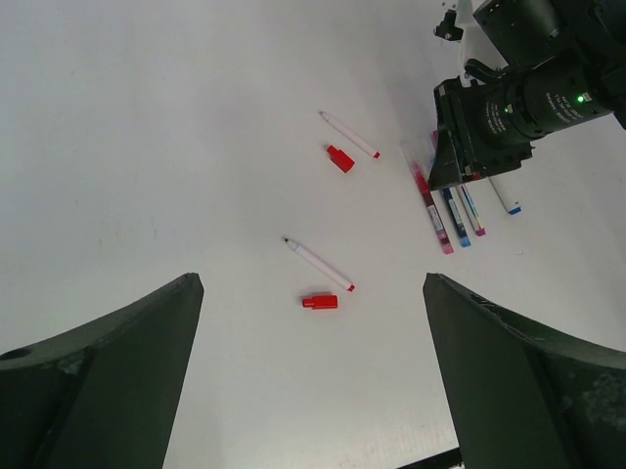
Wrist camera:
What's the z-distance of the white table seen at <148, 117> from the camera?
The camera is separated from the white table seen at <148, 117> by 39.6 centimeters.
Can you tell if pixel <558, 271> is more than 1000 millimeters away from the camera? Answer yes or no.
No.
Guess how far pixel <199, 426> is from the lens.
Seen from the camera, pixel <199, 426> lies at a depth of 33.1 centimeters.
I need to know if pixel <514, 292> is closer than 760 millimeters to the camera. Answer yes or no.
Yes.
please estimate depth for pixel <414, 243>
Relative to the camera, pixel <414, 243> sits at a depth of 42.7 centimeters.
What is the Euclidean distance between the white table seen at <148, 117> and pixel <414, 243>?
Going straight from the white table seen at <148, 117> to pixel <414, 243> covers 31.7 centimeters.
